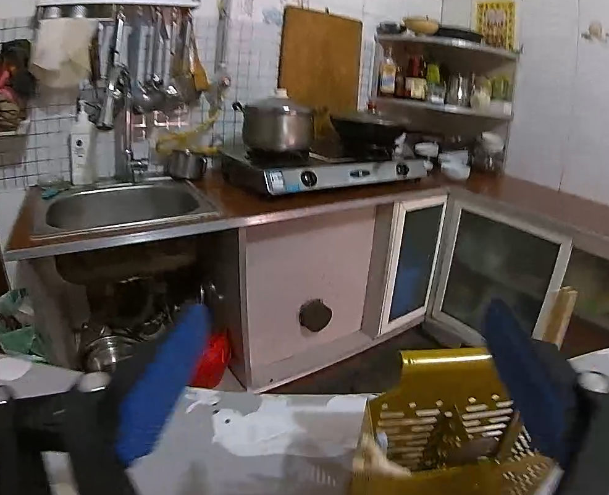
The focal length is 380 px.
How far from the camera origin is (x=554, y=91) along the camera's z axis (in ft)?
4.717

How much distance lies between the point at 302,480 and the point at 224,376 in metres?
1.039

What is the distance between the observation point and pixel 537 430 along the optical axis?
72 mm

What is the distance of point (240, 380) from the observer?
1262 millimetres

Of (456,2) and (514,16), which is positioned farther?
(456,2)

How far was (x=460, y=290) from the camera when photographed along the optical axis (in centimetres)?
155.0

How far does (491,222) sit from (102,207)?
4.425 ft

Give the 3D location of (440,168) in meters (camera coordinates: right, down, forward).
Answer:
(0.640, -0.368, 1.701)

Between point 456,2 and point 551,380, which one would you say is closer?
point 551,380

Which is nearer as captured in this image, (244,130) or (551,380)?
(551,380)

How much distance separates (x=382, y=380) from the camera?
142.5 cm

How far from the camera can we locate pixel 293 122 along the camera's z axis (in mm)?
1164

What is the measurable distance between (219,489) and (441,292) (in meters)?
1.472

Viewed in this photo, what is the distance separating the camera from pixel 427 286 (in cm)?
161.6

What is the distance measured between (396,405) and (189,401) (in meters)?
0.240

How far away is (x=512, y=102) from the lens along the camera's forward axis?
1644mm

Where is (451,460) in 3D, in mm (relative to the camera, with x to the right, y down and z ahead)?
(124, 194, 284)
